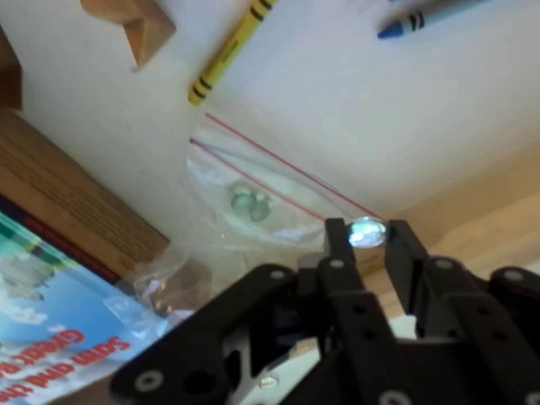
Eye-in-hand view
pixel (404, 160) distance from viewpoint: 10.7 in
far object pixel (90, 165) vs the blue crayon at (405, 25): Pixel (90, 165)
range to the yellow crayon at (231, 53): 8.4 in
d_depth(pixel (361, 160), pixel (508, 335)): 7.2 in
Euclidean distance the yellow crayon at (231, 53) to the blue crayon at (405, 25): 3.6 in
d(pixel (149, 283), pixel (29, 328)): 3.0 in
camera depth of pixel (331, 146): 10.3 in
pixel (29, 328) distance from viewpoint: 10.3 in
